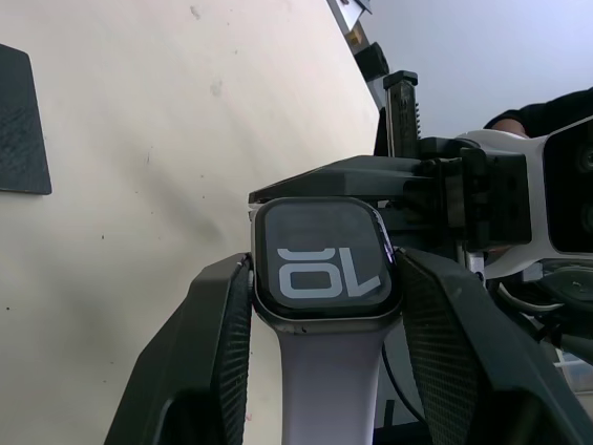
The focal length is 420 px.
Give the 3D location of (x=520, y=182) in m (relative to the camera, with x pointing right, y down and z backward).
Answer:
(0.082, -0.015, -0.151)

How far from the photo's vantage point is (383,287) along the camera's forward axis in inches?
3.68

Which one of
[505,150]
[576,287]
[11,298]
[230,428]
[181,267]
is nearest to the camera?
[230,428]

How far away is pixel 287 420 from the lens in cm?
9.7

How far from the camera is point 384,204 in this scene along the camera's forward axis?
5.81 inches

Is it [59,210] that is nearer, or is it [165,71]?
[59,210]

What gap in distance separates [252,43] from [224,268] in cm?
30.2

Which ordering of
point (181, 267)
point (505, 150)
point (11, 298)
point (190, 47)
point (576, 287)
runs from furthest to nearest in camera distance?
1. point (576, 287)
2. point (190, 47)
3. point (181, 267)
4. point (505, 150)
5. point (11, 298)

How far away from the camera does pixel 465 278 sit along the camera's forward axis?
0.078 meters

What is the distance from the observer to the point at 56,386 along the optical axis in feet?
0.436

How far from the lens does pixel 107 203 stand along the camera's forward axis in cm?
17.3

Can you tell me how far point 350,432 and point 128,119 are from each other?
0.170 meters

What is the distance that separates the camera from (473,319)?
66mm

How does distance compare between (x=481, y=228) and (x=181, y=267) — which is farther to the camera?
(x=181, y=267)

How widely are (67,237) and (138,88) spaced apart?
9.4 cm

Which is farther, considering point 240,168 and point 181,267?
point 240,168

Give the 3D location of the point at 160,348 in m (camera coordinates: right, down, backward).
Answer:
(-0.022, 0.020, -0.065)

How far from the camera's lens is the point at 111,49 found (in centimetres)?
20.3

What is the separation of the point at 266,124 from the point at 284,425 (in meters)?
0.256

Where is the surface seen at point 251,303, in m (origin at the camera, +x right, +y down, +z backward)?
(-0.011, 0.019, -0.098)

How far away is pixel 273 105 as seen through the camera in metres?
0.343

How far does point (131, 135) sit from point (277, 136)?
0.150 meters

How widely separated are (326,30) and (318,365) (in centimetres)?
56.3
